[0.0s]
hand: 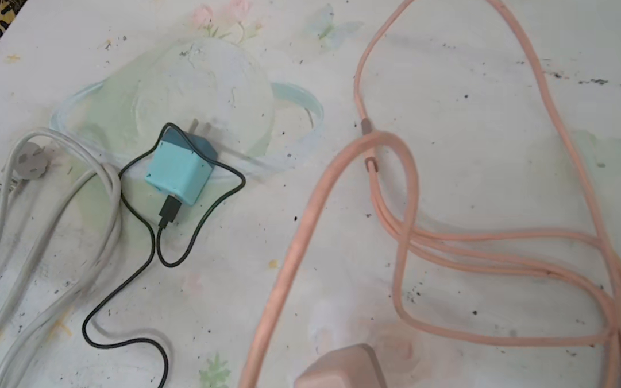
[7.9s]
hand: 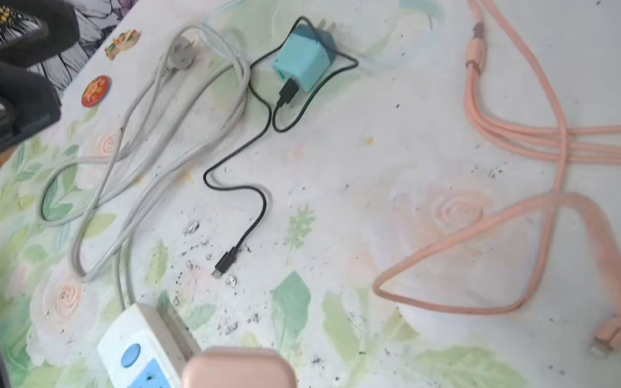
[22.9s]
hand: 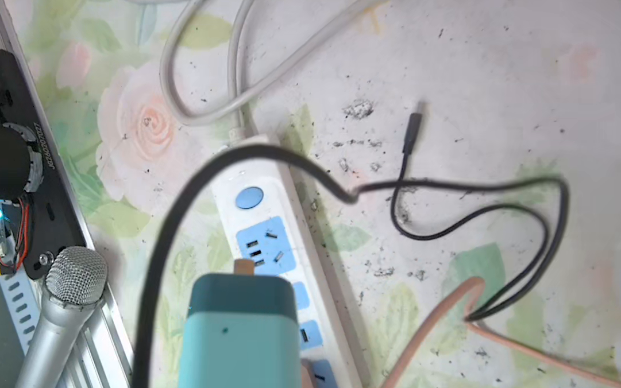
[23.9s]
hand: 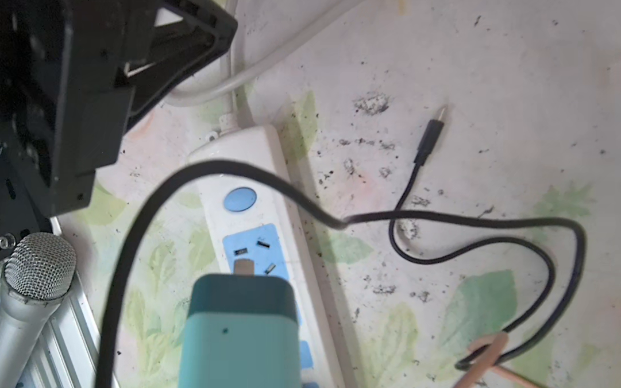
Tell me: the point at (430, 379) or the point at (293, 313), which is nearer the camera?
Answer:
The point at (293, 313)
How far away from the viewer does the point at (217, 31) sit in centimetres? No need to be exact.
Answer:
16cm
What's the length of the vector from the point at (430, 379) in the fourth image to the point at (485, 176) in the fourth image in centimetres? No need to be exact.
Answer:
11cm
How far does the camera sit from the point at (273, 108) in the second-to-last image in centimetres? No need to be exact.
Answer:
28cm
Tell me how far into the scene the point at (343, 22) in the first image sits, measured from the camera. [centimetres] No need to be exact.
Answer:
33cm
